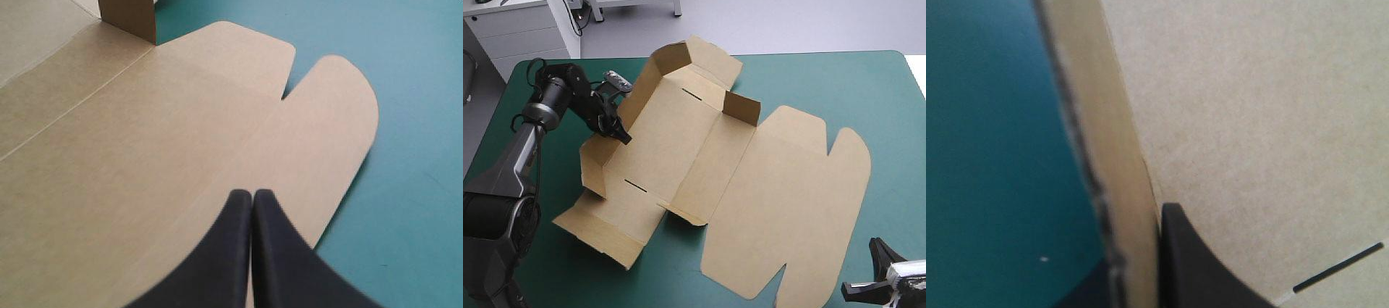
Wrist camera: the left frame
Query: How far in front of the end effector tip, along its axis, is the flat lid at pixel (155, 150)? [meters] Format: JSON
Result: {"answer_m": 0.222}
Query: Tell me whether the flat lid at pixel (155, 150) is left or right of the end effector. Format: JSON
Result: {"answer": "left"}
